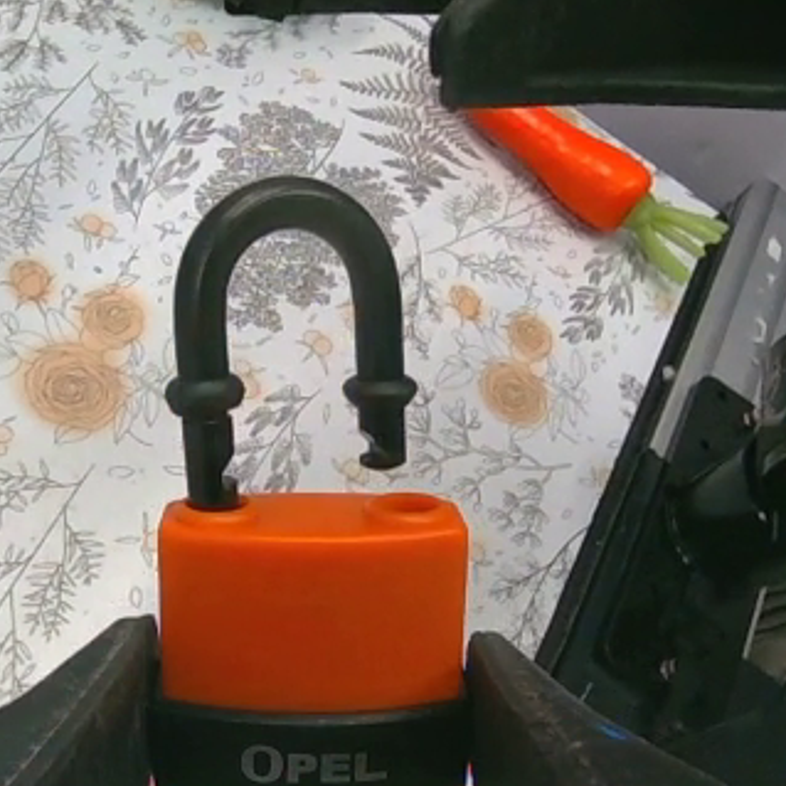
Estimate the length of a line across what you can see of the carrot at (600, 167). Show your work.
Actual span: about 4.2 cm
Edge pixels: (569, 208), (617, 145)
Apparent span = sqrt((617 - 569)^2 + (208 - 145)^2) = 79 px
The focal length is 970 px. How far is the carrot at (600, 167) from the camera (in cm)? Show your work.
Depth = focal length * actual span / apparent span = 970 * 4.2 / 79 = 51.6 cm
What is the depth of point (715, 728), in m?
0.450
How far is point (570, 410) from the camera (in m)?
0.504
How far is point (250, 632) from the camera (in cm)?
12.8
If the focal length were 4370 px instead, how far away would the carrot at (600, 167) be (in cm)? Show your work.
Depth = focal length * actual span / apparent span = 4370 * 4.2 / 79 = 232.3 cm
